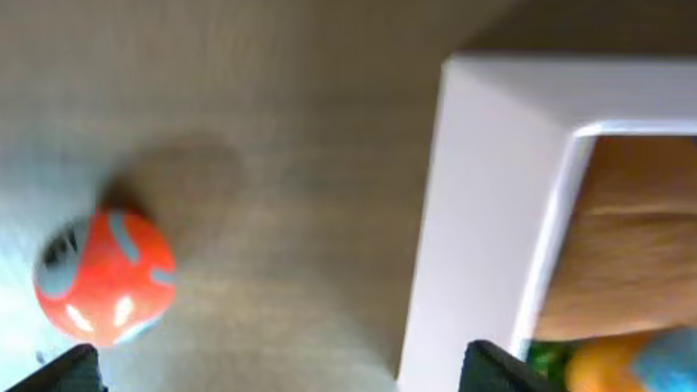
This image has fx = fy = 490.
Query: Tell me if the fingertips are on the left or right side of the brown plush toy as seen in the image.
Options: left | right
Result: left
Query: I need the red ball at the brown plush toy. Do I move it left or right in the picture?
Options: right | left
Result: right
